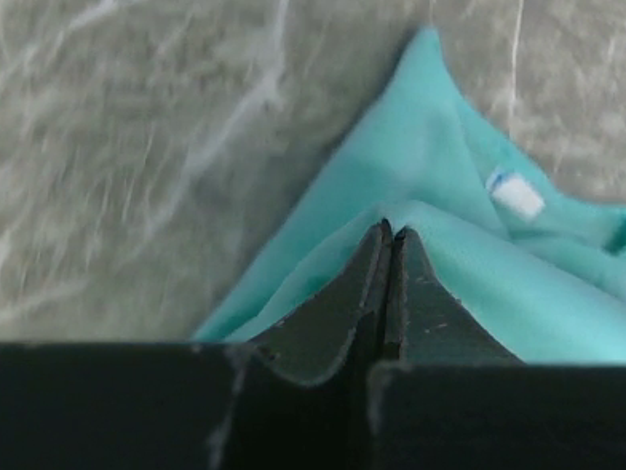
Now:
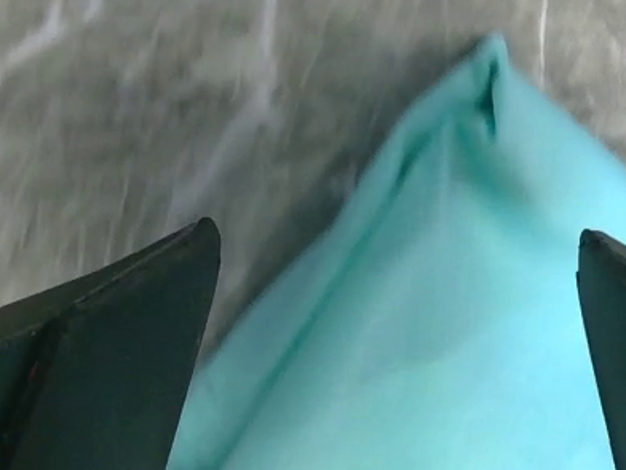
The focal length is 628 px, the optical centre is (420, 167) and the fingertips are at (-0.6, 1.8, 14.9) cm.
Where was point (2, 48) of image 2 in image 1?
[66, 16]
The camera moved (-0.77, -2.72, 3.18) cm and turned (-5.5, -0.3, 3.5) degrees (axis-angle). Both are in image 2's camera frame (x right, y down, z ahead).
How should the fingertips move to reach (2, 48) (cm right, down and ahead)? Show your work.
Match in image 1: (66, 16)
Lens distortion: small
Without the rotation = (66, 16) rotated by (5.5, 0.3, -3.5) degrees = (50, -26)
Parallax in y = -26 - 48 = -74 px
Pixels from centre = -26 - 167 = -193 px
Depth = (focal length * move down - pixels from centre * move ahead) / parallax = (628 * (-2.72) - (-193) * 3.18) / (-74) = (-1708.16 - (-613.74)) / (-74) = -1094.42 / (-74) = 14.8 cm
Right of the camera ≈ -10.0 cm
Down from the camera ≈ -2.8 cm
Offset = (right, down, depth) - fingertips = (-10.0, -2.8, 14.8) - (-0.6, 1.8, 14.9) = (-9.4, -4.6, -0.1) cm
Between the fingers? no
